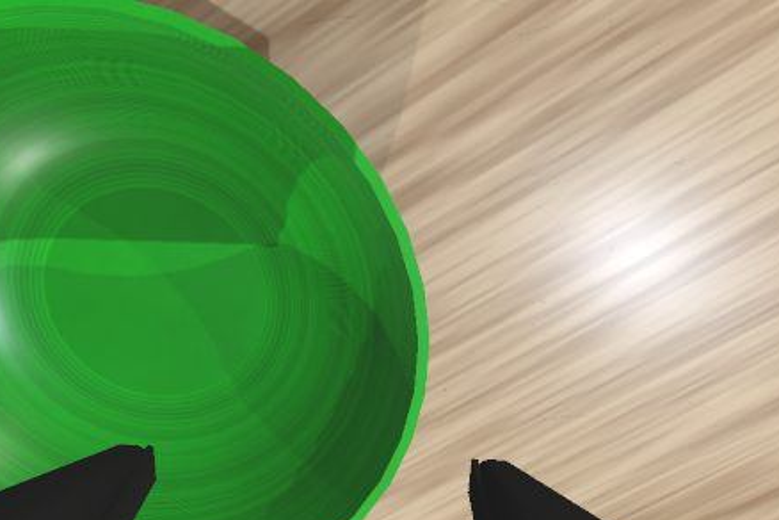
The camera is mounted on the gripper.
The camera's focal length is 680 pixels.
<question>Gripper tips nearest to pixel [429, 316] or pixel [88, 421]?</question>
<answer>Pixel [429, 316]</answer>
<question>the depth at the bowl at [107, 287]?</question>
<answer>22 cm</answer>
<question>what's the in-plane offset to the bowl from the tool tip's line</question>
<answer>Left by 8 cm, up by 0 cm</answer>
